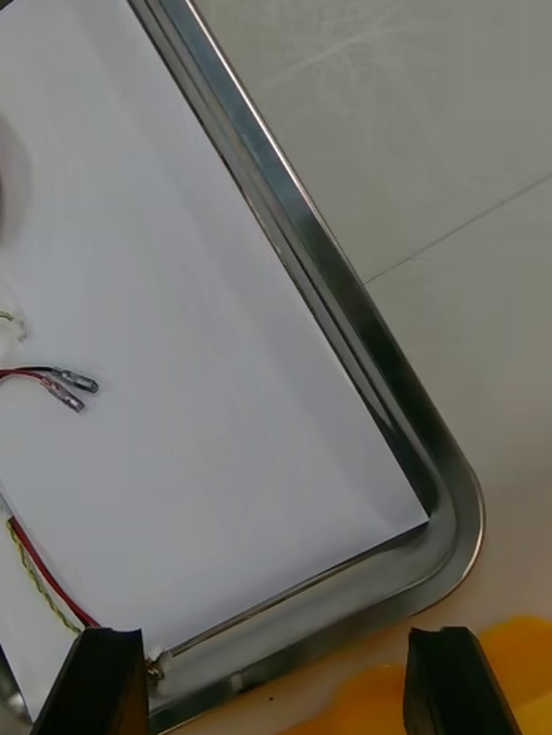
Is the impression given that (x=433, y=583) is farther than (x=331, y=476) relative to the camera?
No

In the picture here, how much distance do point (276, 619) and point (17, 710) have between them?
136mm

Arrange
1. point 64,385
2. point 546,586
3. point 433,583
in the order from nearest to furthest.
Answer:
point 433,583 < point 546,586 < point 64,385

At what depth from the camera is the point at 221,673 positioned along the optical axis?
0.244 metres

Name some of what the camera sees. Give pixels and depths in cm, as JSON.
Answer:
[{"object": "metal tray", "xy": [381, 391], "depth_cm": 23.8}]

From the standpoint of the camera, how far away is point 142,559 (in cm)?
27.1

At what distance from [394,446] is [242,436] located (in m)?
0.066

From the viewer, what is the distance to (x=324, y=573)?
25.6 cm

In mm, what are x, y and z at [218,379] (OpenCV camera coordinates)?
(-25, 5, 262)

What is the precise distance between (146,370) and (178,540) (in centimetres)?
7.9

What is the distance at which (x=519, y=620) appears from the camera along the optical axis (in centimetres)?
24.7

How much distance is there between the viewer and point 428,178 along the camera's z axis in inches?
9.67

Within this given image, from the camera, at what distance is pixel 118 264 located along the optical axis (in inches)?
10.50

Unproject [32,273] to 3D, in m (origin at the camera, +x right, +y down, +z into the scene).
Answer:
(-0.114, -0.044, 0.274)

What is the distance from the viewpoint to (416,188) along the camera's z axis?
0.247 meters

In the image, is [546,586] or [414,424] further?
[546,586]

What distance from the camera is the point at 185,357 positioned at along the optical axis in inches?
10.38

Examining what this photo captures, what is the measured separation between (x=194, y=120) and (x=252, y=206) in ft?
0.154
